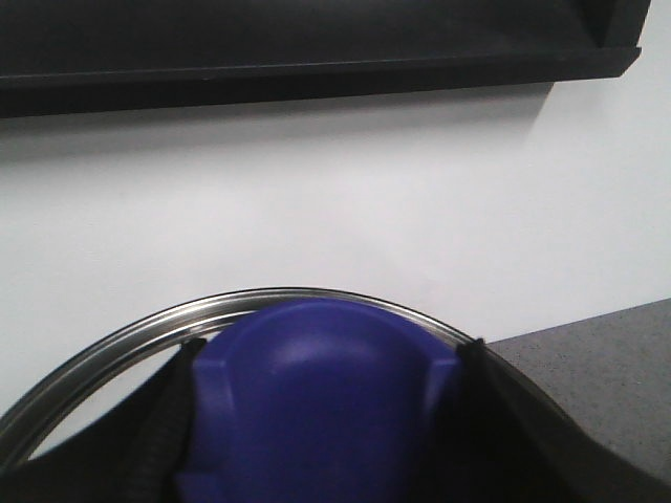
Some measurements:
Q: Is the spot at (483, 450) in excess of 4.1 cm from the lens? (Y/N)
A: Y
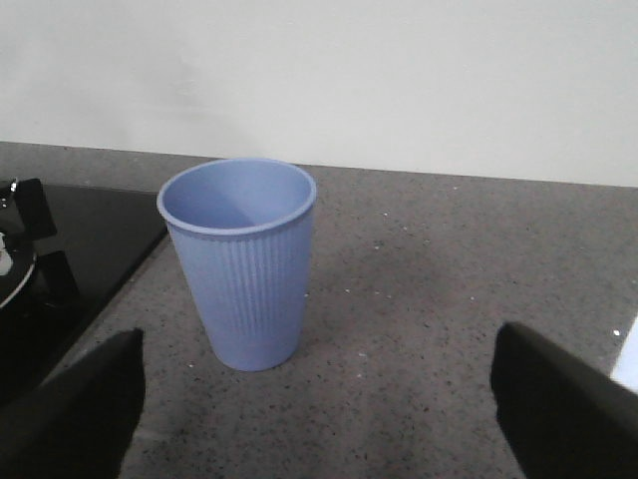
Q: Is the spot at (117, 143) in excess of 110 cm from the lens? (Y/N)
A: N
